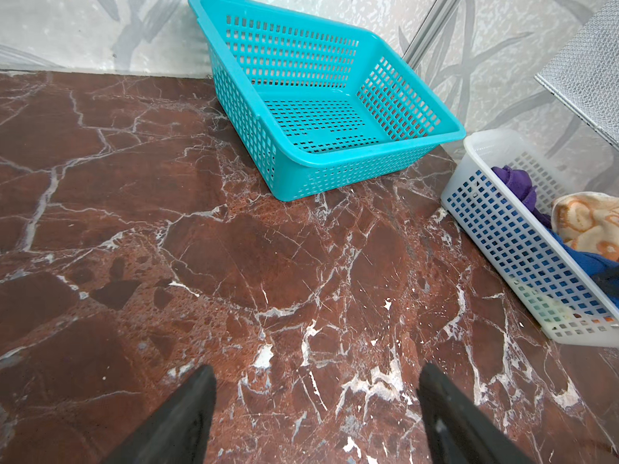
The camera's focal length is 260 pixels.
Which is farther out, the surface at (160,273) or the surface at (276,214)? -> The surface at (276,214).
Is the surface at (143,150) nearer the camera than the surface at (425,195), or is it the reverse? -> The surface at (143,150).
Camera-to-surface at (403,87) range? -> Roughly 461 millimeters.
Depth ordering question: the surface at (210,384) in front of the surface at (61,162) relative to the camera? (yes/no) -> Yes.
